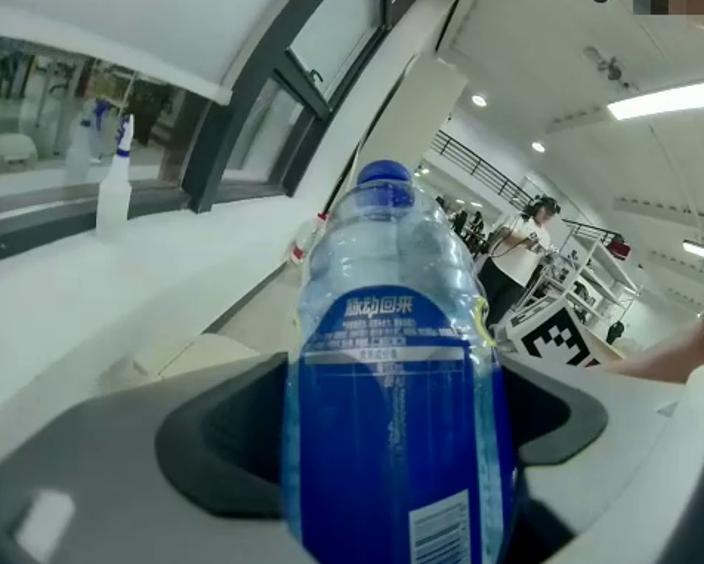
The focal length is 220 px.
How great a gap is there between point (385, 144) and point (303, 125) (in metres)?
0.59

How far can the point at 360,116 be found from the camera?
132.0cm

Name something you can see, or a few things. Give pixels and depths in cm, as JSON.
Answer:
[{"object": "bottle", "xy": [394, 406], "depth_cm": 7.2}]

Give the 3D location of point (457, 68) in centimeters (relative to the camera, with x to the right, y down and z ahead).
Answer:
(127.0, -272.4, 187.0)

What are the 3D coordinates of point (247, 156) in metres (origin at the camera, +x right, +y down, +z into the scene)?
(-0.604, -0.673, 1.092)

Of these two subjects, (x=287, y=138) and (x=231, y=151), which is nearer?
(x=231, y=151)

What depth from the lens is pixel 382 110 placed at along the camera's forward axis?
1313 millimetres

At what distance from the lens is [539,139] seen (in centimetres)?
221.6

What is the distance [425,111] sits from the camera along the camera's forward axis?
1234 mm

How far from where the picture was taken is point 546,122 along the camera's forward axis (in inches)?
74.98

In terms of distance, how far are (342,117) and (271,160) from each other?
586 mm

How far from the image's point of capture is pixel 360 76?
3.947 feet

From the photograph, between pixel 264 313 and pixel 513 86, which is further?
pixel 513 86

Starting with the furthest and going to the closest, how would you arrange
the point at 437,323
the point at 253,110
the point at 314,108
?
the point at 314,108 > the point at 253,110 > the point at 437,323

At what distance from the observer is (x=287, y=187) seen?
155.9 cm

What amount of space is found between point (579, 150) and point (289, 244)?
3.91 meters

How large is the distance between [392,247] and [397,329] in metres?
0.04

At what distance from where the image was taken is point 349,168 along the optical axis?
1.49 metres
